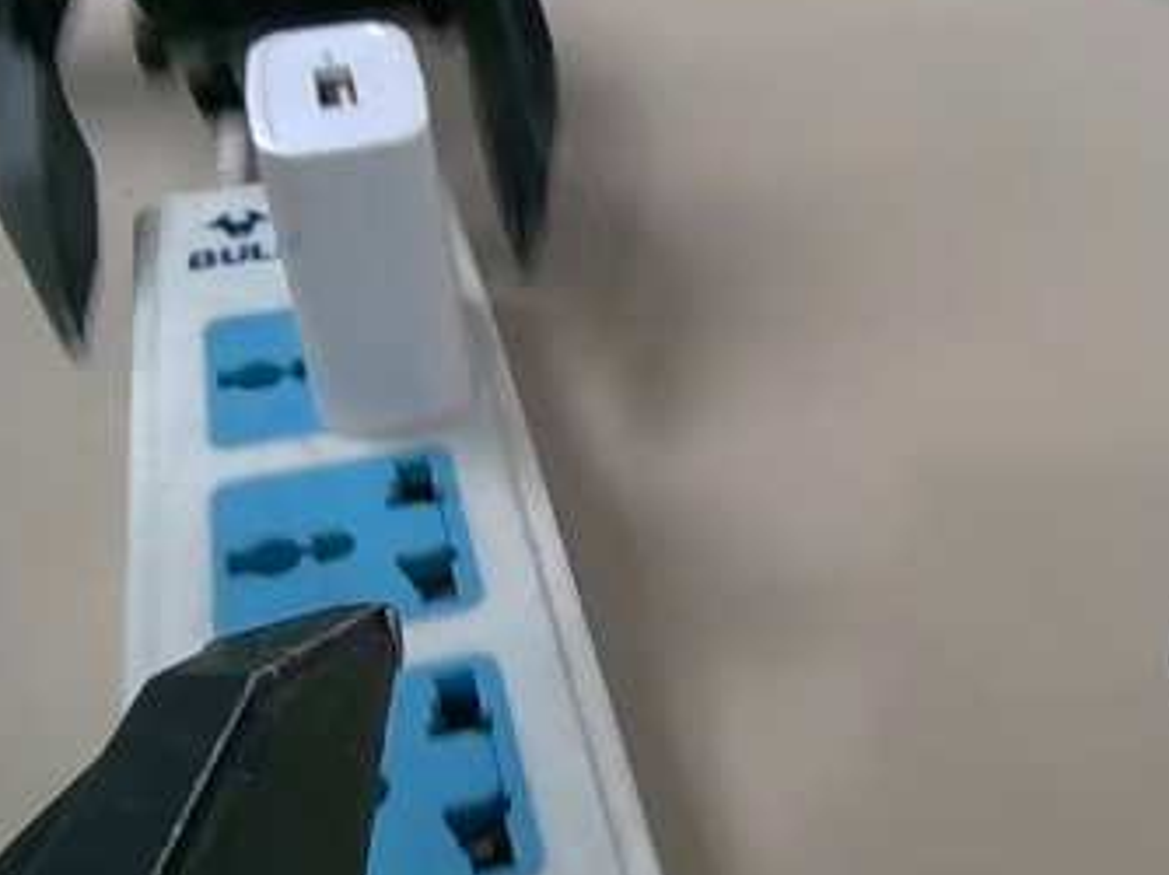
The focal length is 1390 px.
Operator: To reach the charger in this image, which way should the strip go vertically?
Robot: up
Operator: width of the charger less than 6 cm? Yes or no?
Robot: Yes.
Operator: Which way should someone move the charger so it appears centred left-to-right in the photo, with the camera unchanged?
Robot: right
